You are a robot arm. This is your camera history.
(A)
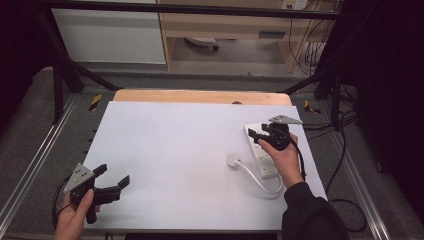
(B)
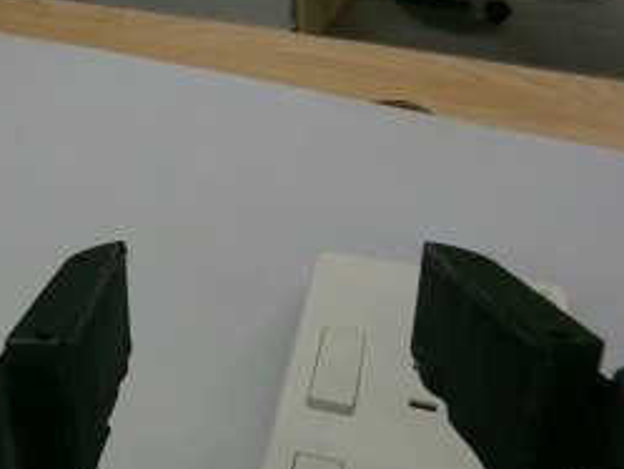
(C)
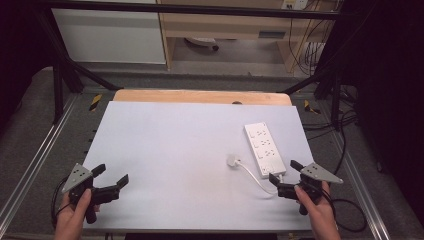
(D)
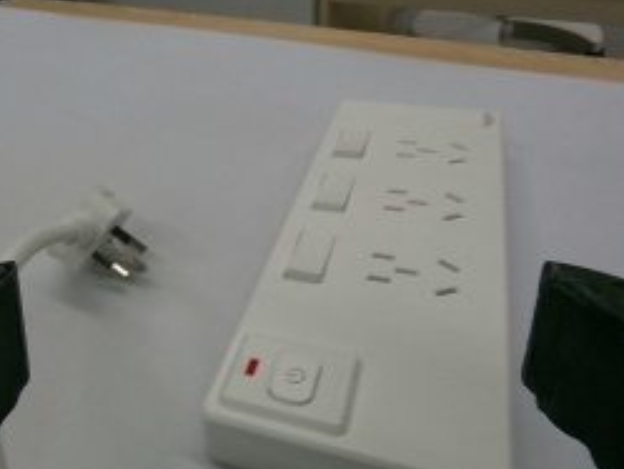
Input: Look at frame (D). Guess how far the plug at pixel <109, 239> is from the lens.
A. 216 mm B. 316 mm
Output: A
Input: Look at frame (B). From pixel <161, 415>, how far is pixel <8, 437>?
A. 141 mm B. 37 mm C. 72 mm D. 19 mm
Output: A
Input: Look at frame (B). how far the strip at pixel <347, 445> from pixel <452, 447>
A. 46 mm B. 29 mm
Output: B
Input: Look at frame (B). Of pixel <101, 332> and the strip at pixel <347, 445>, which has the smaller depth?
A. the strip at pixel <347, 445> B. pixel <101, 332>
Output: B
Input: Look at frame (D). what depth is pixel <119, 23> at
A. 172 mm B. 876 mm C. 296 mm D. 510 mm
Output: D
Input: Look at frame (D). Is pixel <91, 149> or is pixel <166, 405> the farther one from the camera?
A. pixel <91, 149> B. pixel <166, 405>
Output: A
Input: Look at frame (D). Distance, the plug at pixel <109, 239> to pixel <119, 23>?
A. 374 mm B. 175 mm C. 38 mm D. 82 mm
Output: A
